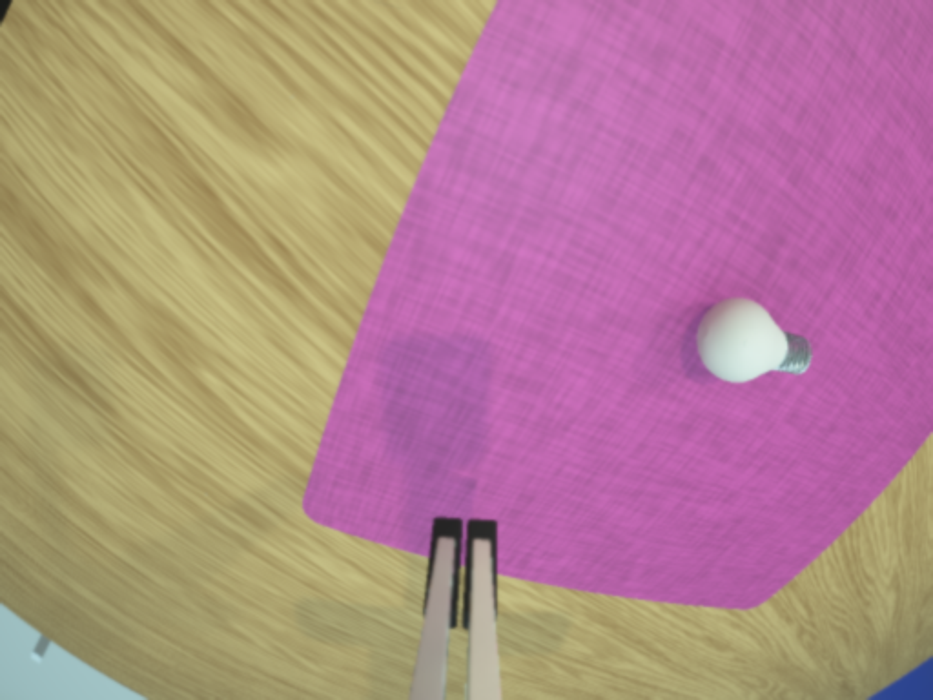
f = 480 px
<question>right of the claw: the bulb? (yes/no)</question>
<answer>yes</answer>
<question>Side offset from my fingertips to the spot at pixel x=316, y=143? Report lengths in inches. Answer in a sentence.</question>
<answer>My estimate is 1.8 inches left.</answer>
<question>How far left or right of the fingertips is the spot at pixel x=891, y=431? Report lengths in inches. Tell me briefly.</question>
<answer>Something like 8.7 inches right.</answer>
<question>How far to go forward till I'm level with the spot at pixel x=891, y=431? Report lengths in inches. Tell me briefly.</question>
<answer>Approximately 2.6 inches.</answer>
